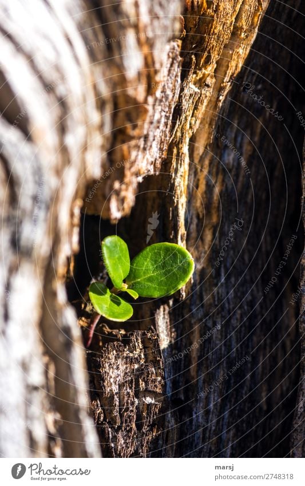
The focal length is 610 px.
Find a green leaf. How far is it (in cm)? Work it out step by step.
Pixel: (160, 270)
Opposite edges: (127, 284), (191, 256)
Size in the image = √((191 - 127)² + (284 - 256)²) = 70 px
True size ≈ 2.3 cm
Depth = focal length · true size / size in the image = 610 · 2.3 / 70 = 20.0 cm
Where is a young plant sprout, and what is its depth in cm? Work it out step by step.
Pixel: (137, 276)
Opposite edges: (91, 300), (187, 251)
Size in the image = √((187 - 91)² + (300 - 251)²) = 108 px
True size ≈ 3.5 cm
Depth = focal length · true size / size in the image = 610 · 3.5 / 108 = 19.8 cm
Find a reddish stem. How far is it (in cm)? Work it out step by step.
Pixel: (92, 327)
Opposite edges: (86, 347), (96, 312)
Size in the image = √((96 - 86)² + (347 - 312)²) = 36 px
True size ≈ 1.2 cm
Depth = focal length · true size / size in the image = 610 · 1.2 / 36 = 20.3 cm
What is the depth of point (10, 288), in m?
0.185
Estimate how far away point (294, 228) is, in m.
0.230
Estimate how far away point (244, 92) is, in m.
0.223
